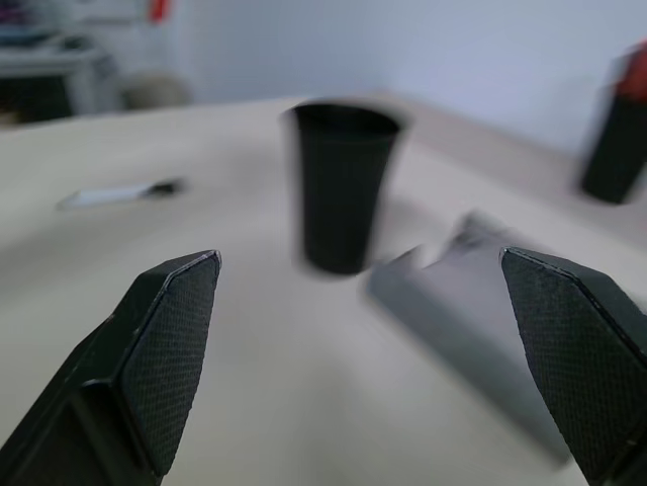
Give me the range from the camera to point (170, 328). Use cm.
7.1 cm.
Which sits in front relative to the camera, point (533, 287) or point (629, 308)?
Point (629, 308).
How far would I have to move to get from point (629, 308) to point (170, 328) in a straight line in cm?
7.7 cm.
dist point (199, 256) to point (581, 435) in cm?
8.3 cm.
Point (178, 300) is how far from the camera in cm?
7.4 cm.
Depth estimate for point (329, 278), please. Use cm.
30.1 cm.
